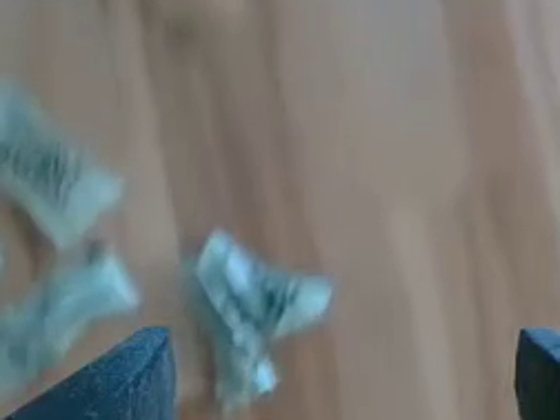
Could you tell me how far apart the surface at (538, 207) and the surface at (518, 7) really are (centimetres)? 9.3 cm
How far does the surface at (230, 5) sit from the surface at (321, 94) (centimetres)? 5.1 cm
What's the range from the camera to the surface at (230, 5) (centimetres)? 29.4 cm
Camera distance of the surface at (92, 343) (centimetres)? 25.8 cm
